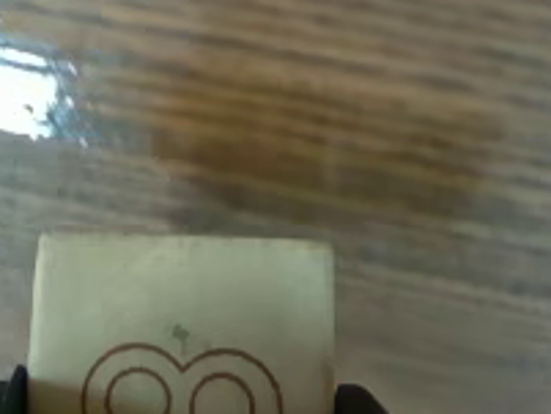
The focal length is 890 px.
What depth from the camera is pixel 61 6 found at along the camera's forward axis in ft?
0.35

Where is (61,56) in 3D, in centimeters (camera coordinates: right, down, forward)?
(-2.8, -2.0, 11.2)

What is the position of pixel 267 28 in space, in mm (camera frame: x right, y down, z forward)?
(-1, -22, 107)

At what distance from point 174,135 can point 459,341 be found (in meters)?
0.05

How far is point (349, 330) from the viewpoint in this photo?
0.14 m

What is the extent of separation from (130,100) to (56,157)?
15 millimetres

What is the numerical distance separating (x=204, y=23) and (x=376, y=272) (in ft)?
0.15

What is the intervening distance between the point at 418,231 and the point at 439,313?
0.02m

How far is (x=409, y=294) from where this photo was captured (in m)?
0.13

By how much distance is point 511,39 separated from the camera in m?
0.11

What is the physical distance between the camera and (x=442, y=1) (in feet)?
0.34

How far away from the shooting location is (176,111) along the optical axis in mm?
116

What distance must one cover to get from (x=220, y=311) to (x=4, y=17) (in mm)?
48

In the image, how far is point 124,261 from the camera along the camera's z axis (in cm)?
9.3

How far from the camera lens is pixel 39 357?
9.1cm

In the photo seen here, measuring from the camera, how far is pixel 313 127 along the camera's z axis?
11.6cm

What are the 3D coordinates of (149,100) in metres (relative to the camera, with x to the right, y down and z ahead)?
(-0.017, -0.014, 0.115)
